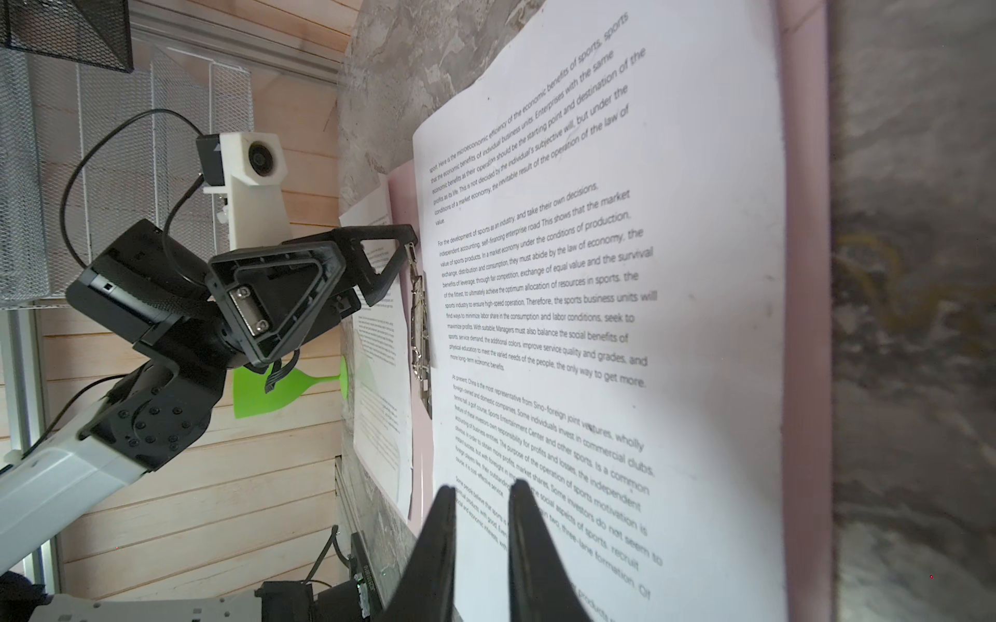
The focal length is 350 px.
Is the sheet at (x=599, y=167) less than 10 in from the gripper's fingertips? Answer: yes
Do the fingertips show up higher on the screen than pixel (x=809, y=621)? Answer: yes
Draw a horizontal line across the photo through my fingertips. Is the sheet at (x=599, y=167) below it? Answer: no
